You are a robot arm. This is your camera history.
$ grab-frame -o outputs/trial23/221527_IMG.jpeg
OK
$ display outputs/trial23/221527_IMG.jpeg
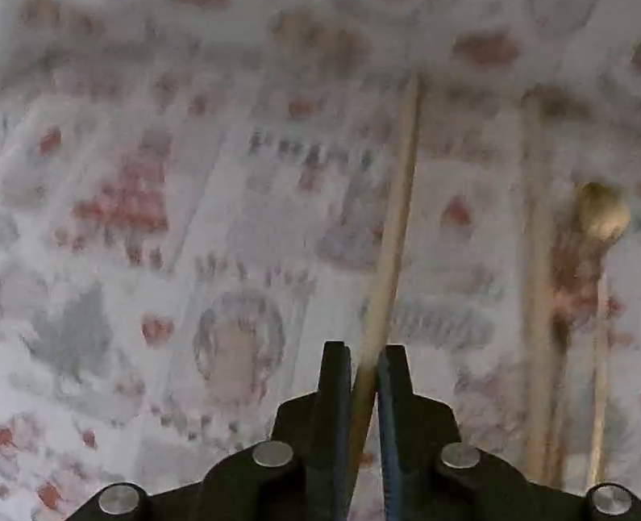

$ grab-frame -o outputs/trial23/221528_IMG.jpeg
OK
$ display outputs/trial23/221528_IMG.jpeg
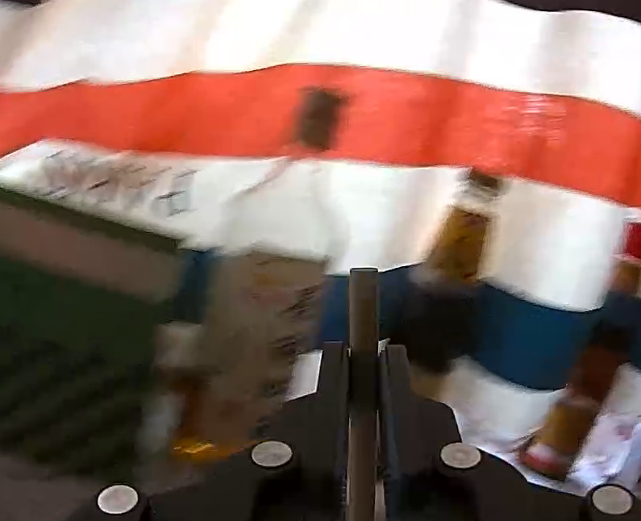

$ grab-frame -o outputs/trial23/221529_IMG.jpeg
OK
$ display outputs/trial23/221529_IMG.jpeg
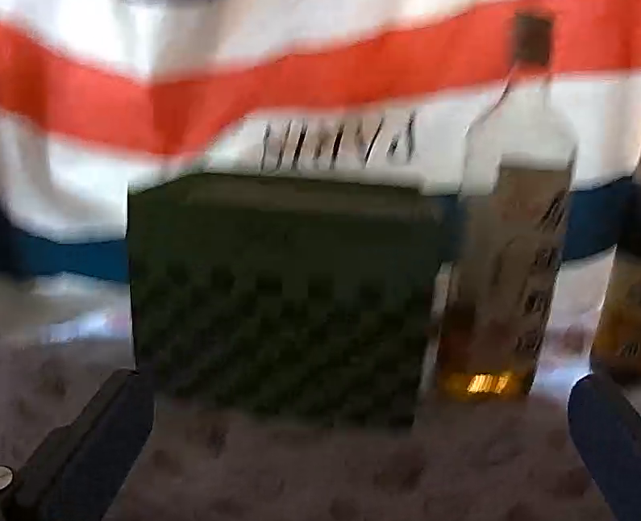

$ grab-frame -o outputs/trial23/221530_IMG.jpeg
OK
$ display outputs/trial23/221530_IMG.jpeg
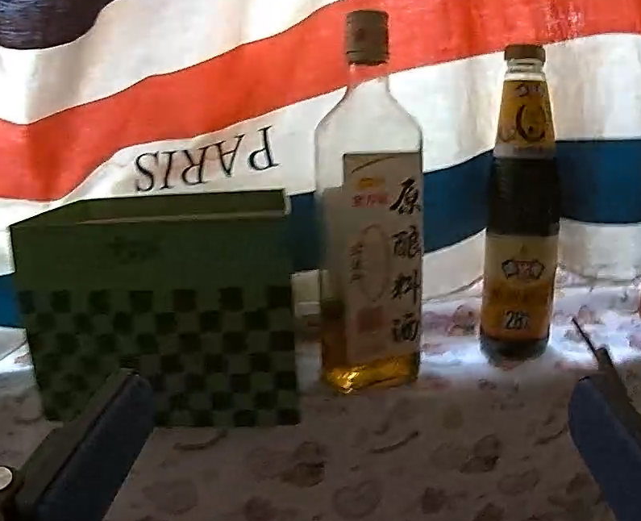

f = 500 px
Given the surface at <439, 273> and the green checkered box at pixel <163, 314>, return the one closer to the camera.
green checkered box at pixel <163, 314>
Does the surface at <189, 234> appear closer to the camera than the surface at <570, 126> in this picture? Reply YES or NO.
YES.
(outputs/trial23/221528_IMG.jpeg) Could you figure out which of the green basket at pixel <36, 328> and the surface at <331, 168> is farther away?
surface at <331, 168>
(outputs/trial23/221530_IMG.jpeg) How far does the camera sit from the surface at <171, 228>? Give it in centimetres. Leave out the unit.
26.3
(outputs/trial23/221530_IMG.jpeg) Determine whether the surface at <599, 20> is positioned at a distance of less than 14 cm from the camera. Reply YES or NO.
NO.
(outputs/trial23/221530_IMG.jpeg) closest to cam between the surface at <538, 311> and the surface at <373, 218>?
surface at <373, 218>
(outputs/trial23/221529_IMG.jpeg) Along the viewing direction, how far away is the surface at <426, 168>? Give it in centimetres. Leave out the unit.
34.3
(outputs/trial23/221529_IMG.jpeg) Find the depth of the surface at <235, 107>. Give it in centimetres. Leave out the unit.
33.6
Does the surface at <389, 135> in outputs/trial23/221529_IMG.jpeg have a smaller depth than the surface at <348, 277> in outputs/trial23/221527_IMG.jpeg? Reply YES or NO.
NO.
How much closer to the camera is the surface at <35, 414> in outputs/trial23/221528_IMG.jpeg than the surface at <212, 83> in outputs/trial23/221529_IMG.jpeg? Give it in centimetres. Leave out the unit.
7.9
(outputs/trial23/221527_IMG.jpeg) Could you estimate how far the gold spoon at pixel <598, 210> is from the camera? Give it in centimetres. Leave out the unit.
18.4
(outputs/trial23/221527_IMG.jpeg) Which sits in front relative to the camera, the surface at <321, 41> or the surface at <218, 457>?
surface at <218, 457>
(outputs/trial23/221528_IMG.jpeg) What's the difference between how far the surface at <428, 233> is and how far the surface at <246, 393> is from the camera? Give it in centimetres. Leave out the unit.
4.8
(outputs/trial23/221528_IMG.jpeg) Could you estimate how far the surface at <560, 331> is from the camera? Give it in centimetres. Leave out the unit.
31.5
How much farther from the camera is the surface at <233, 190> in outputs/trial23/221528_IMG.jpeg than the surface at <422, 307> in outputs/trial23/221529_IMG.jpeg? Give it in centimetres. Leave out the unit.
6.1
